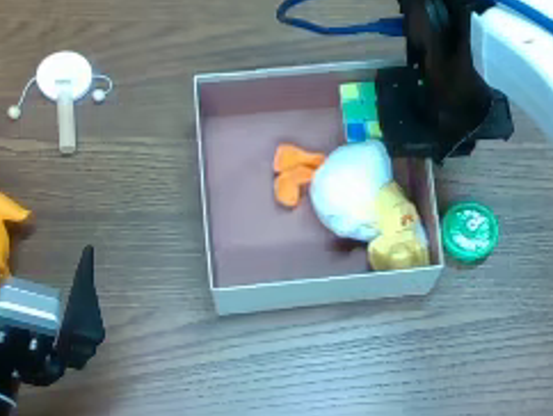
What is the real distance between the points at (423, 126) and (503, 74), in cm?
18.0
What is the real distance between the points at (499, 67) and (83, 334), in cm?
33.0
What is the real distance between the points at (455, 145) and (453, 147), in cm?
0.3
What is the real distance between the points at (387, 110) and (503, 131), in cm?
9.1
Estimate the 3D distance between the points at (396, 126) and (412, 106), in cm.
2.0
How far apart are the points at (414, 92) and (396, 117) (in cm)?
2.7
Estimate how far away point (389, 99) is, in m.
0.802
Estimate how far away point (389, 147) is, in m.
0.791
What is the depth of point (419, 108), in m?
0.782
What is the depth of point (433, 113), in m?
0.770
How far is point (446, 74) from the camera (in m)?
0.719
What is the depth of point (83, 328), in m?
0.712
